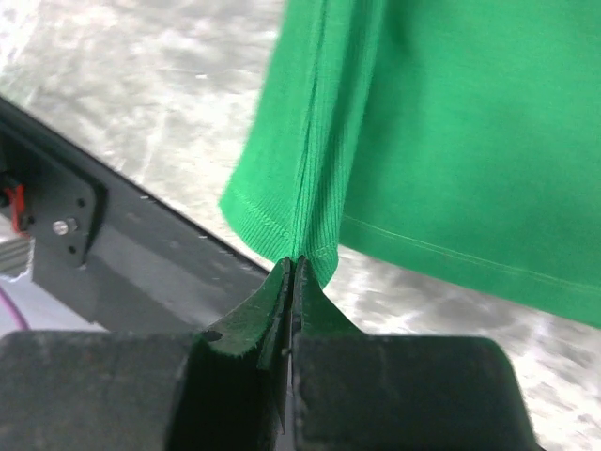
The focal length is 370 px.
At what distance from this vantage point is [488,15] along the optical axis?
0.14 m

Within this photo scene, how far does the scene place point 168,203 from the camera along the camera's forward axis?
0.23 meters

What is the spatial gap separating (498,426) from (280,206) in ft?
0.45

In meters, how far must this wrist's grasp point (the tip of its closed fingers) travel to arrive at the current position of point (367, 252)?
0.06

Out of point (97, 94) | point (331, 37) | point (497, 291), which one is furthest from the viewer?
point (97, 94)

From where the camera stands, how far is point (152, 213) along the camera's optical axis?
0.771ft

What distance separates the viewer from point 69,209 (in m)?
0.25

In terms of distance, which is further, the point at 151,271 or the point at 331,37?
the point at 151,271

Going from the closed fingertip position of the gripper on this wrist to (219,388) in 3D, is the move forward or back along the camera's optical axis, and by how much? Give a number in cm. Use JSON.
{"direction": "back", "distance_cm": 10.6}

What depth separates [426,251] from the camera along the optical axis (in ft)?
0.59

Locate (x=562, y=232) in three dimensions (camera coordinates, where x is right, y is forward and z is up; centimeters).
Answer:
(10.8, 15.6, -0.4)

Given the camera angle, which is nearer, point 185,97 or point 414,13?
point 414,13

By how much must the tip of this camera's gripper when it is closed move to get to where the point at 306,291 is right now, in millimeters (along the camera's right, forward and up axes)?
(5, -43, -1)

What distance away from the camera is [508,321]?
0.586ft

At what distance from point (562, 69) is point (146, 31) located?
201mm

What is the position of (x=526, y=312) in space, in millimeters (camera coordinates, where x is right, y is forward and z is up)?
(104, 174, -42)

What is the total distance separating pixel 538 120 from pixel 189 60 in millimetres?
170

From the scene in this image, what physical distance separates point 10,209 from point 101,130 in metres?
0.10

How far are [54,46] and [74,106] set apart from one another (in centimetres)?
3.6

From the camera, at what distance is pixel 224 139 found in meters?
0.20

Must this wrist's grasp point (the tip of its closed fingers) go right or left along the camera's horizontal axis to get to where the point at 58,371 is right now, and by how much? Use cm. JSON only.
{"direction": "left", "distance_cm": 1.6}

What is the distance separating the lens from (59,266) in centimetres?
27.7

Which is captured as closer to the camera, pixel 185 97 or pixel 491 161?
pixel 491 161

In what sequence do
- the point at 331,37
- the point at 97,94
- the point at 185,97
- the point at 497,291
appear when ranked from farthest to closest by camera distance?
1. the point at 97,94
2. the point at 185,97
3. the point at 497,291
4. the point at 331,37

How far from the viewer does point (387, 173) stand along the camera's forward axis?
6.82 inches

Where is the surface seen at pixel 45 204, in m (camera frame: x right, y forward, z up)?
(-0.183, 0.255, 0.014)

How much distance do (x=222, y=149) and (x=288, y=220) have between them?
7.4 cm
